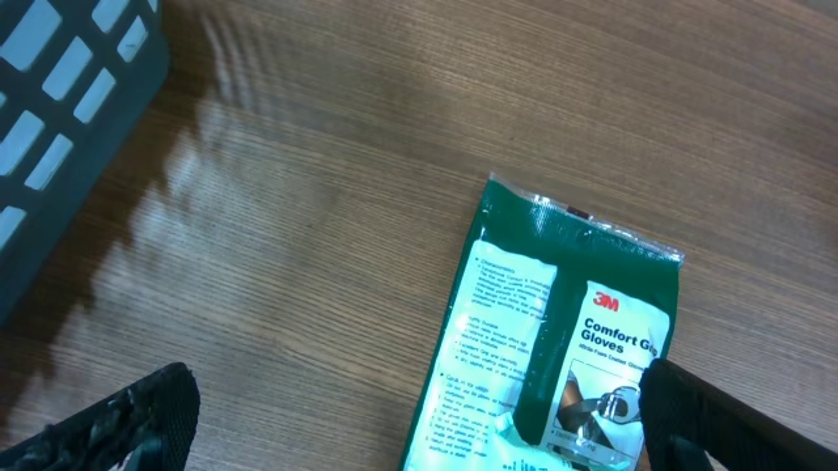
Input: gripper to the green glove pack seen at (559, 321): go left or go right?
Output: Right
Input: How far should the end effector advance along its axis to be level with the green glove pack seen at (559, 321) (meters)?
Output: Approx. 0.124 m
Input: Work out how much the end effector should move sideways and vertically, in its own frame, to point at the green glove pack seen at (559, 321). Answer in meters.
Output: Right: 0.079 m; down: 0.076 m
